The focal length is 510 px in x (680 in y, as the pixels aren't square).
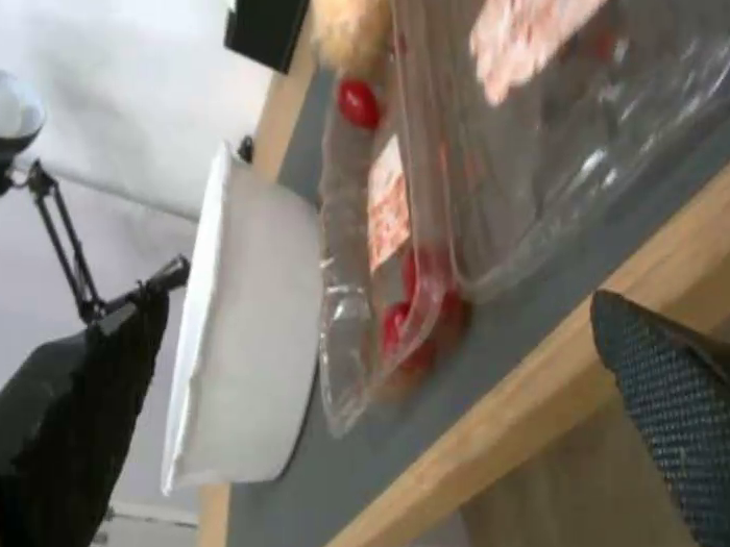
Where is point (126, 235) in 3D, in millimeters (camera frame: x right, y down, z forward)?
(-532, -63, 1109)

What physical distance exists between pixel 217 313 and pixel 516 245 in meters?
0.213

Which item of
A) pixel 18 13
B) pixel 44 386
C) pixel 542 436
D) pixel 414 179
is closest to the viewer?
pixel 44 386

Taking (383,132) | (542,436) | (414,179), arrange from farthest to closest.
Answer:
(383,132) > (414,179) > (542,436)

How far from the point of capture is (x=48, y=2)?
0.819 m

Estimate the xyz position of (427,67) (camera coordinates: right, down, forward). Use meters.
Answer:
(0.032, -0.081, 0.272)

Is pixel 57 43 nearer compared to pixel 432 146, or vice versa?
pixel 432 146

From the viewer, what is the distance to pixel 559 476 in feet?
3.569

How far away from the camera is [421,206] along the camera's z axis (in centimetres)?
23.2

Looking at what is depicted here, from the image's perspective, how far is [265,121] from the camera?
0.893 meters

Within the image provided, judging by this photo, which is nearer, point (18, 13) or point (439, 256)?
point (439, 256)

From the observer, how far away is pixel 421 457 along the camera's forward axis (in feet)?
0.802

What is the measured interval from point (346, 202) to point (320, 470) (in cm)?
14.5

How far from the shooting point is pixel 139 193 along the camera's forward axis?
1.088 metres

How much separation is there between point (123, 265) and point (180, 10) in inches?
19.75

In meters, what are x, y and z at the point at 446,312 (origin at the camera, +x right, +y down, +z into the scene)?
(0.036, 0.013, 0.229)

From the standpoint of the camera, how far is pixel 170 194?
1099mm

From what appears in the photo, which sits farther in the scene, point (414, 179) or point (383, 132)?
point (383, 132)

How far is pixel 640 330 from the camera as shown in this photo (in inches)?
4.19

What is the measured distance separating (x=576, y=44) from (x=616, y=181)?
0.047 meters

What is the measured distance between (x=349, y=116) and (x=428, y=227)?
0.504 feet

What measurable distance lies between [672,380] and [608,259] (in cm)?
7.4

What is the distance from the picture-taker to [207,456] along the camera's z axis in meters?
0.366
